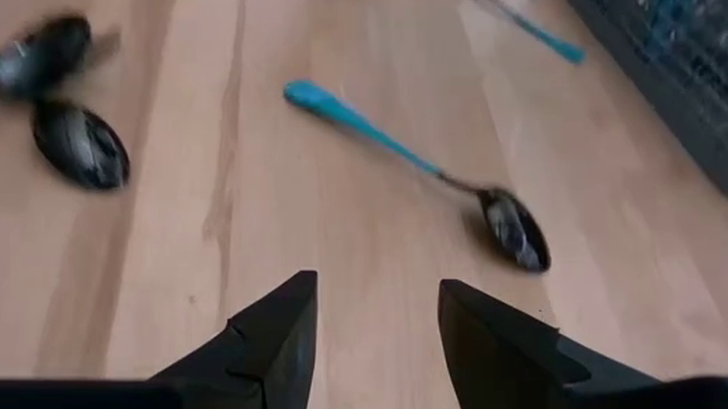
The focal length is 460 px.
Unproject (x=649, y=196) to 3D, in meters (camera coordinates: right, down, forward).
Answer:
(0.220, -0.006, 0.365)

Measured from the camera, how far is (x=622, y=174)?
369 millimetres

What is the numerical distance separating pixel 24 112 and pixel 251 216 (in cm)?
12.7

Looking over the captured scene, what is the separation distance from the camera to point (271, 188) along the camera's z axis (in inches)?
9.86

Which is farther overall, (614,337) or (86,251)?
(614,337)

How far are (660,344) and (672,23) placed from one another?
28.9 cm

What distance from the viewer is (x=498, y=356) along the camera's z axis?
75 mm

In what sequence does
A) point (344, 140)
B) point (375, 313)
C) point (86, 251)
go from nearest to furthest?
point (86, 251)
point (375, 313)
point (344, 140)

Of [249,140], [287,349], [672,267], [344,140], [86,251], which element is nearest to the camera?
[287,349]

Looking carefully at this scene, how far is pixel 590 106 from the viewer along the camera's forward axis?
15.90 inches

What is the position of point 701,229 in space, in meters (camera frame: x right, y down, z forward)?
(0.260, 0.019, 0.366)

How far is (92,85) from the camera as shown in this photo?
0.244m

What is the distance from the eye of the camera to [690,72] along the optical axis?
0.407 m

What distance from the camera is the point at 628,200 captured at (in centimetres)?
35.3

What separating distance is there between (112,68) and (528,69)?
1.062 feet

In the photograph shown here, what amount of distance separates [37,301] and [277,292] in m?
0.153

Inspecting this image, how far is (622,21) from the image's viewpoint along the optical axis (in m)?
0.451

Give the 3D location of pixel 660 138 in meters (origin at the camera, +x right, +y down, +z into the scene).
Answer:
(0.261, -0.058, 0.415)

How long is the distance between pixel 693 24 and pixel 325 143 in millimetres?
345

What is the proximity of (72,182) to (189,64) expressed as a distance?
10.4cm

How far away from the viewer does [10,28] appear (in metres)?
0.244

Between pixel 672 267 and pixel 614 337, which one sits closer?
pixel 614 337

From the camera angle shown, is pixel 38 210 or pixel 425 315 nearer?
pixel 38 210
